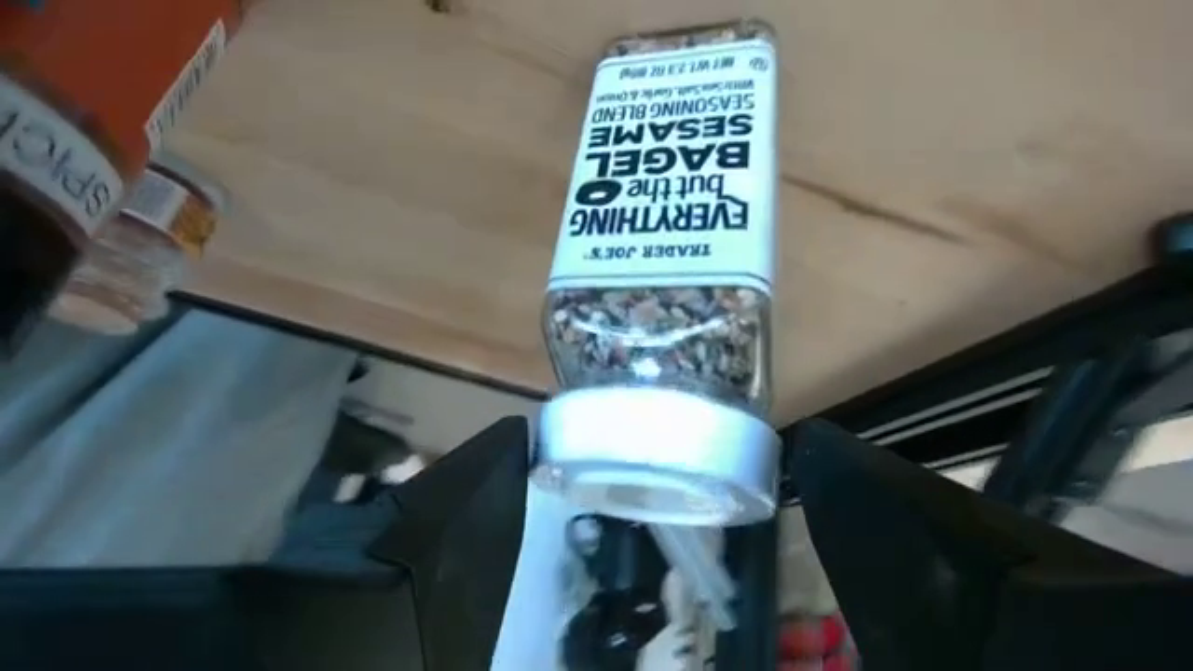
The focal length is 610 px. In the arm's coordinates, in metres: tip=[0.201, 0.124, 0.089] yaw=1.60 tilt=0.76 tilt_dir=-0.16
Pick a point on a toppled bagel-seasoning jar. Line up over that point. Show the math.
Toppled bagel-seasoning jar: at (657, 435)
Going straight down, the gripper lands at: (661, 441)
Gap right in the image ~ -0.002 m
Gap up in the image ~ 0.017 m
Image right, in the arm's axes = (cos(yaw), sin(yaw)) = (cos(1.60), sin(1.60)) = (-0.029, 1.000)
Image up, in the arm's axes = (-sin(yaw), cos(yaw)) = (-1.000, -0.029)
Move = gap right * image right + gap up * image up = -0.002 * (-0.029, 1.000) + 0.017 * (-1.000, -0.029) = (-0.017, -0.002) m
Target = tip + move = (0.201, 0.124) + (-0.017, -0.002) = (0.184, 0.122) m
Distance to move = sqrt((-0.017)**2 + (-0.002)**2) = 0.017 m
Lined up before the move (within 0.02 m)? 0.017 < 0.02, so yes
